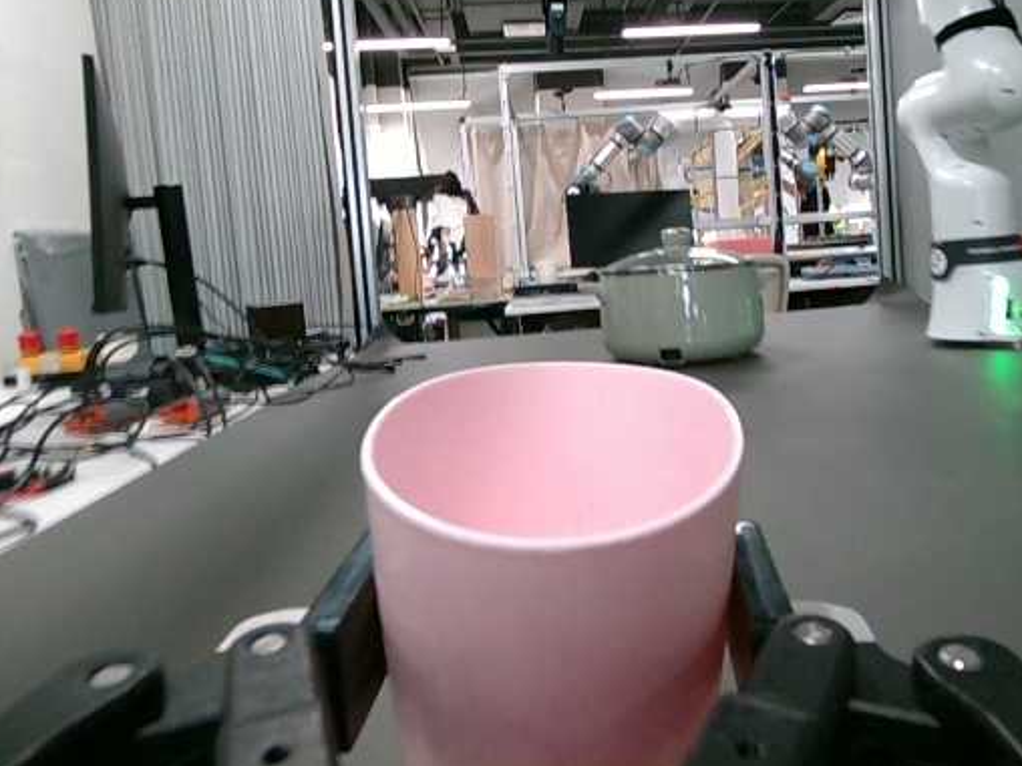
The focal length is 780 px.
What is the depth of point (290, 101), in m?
2.747
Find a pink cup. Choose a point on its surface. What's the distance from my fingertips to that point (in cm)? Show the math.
Where the fingertips would meet: pixel (567, 596), depth ≈ 16.4 cm
Pink cup: pixel (554, 499), depth ≈ 15.9 cm
Ahead = object depth - fingertip depth = 15.9 - 16.4 = -0.5 cm
Right of the fingertips ≈ -0.2 cm
Down from the fingertips ≈ -2.2 cm
Straight-line distance = √(ahead² + right² + down²) = √((-0.5)² + (-0.2)² + (-2.2)²) = 2.3 cm
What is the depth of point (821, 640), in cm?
11.2
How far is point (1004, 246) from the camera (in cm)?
103.1
